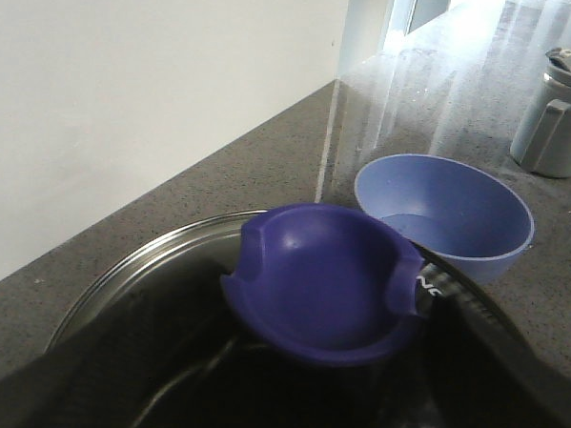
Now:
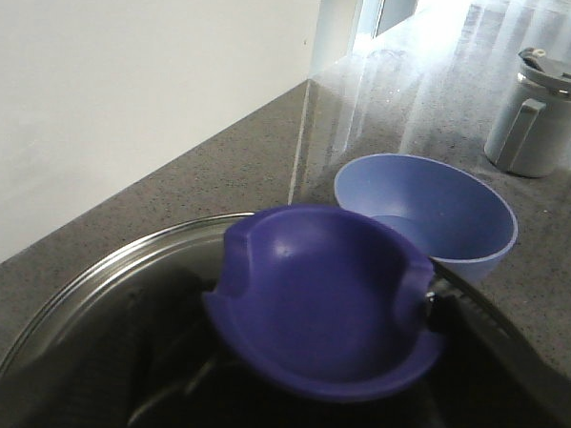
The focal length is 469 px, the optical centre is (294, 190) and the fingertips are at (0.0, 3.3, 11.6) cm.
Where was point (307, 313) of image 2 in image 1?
[310, 297]
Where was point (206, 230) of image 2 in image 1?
[230, 224]
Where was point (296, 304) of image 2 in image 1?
[302, 289]
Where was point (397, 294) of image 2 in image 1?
[390, 281]
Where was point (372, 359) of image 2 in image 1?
[361, 334]
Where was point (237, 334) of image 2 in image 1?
[249, 311]
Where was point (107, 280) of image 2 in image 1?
[141, 268]
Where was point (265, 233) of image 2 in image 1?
[277, 227]
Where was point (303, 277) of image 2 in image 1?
[309, 267]
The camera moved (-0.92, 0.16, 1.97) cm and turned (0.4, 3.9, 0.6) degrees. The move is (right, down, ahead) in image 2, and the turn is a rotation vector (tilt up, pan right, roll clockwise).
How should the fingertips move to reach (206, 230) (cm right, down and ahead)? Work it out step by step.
In image 1: (230, 224)
Lens distortion: small
Without the rotation = (230, 224) rotated by (-0.4, -3.9, -0.6) degrees = (197, 229)
Disparity in x = 197 - 206 = -9 px, too small to triangulate
Depth by eye: about 19.0 cm
Right of the camera = (x - centre x) * depth / focal length = (206 - 294) * 19.0 / 469 = -3.6 cm
Down from the camera = (y - centre y) * depth / focal length = (230 - 190) * 19.0 / 469 = 1.6 cm
From the fingertips = (right, down, depth) - fingertips = (-3.6, 1.6, 19.0) - (0.0, 3.3, 11.6) = (-3.6, -1.7, 7.4) cm
Between the fingers? no
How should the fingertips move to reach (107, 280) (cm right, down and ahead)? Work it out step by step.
In image 1: (141, 268)
Lens distortion: small
Without the rotation = (141, 268) rotated by (-0.4, -3.9, -0.6) degrees = (105, 275)
Disparity in y = 275 - 280 = -5 px, too small to triangulate
Depth by eye: about 16.5 cm
Right of the camera = (x - centre x) * depth / focal length = (107 - 294) * 16.5 / 469 = -6.6 cm
Down from the camera = (y - centre y) * depth / focal length = (280 - 190) * 16.5 / 469 = 3.2 cm
From the fingertips = (right, down, depth) - fingertips = (-6.6, 3.2, 16.5) - (0.0, 3.3, 11.6) = (-6.6, -0.1, 4.9) cm
Between the fingers? no
